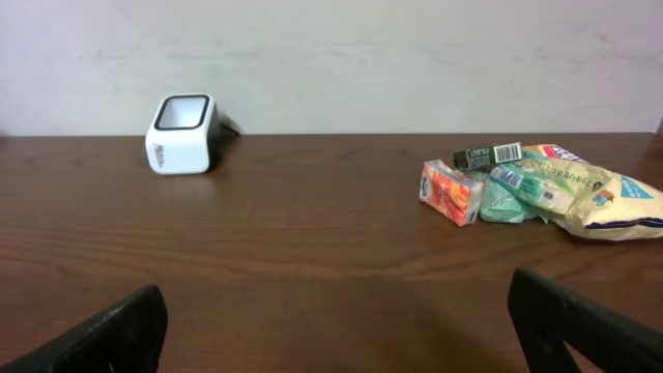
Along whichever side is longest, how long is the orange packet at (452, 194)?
7.3 cm.
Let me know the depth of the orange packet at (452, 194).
36.7 cm.
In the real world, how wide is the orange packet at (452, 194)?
5.2 cm.
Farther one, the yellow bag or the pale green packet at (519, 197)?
The pale green packet.
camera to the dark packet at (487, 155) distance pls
39.2 cm.
